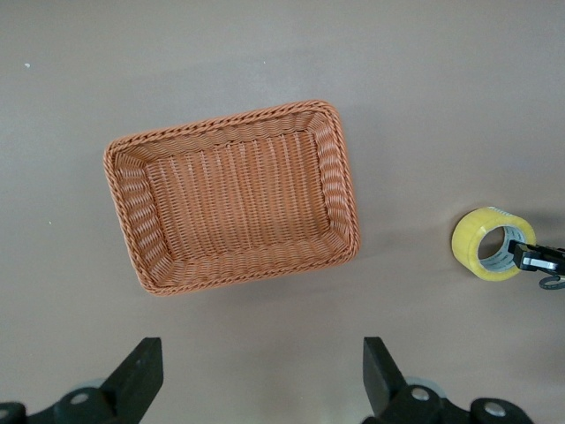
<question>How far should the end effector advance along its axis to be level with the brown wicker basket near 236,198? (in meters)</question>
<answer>~0.392 m.</answer>
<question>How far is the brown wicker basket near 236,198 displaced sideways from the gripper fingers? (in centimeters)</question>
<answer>6.9 cm left.</answer>
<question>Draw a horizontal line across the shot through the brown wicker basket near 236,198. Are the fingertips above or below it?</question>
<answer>Below.</answer>
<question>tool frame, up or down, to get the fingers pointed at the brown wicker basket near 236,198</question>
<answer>Up.</answer>
